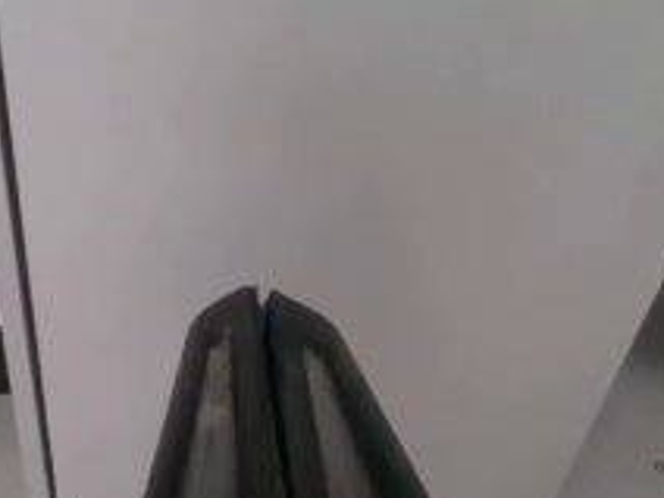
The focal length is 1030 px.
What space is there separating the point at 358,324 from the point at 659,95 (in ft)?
0.39

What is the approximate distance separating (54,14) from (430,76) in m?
0.10

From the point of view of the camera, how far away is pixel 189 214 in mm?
318

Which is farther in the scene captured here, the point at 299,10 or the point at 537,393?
the point at 537,393

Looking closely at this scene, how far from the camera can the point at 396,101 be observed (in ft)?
0.99

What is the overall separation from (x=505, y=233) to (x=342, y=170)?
0.06 m

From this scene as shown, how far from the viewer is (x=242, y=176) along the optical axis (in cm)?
31.2

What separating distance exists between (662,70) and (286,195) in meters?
0.11

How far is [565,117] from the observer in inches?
12.40

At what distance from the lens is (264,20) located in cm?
28.0

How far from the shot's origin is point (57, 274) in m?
0.33

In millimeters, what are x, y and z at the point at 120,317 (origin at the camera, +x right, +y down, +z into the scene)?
(-73, 23, 342)

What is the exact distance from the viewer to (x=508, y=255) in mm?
349

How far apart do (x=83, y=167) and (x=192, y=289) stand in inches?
2.38

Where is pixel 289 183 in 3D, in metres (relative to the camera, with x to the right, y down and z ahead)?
(-0.014, -0.020, 0.317)

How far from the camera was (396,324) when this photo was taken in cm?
36.5

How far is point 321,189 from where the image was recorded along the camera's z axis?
319 millimetres

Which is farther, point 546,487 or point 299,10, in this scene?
point 546,487

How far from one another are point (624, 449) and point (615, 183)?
0.29 meters

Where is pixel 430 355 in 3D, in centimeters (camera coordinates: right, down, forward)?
(3.4, 3.9, 37.8)
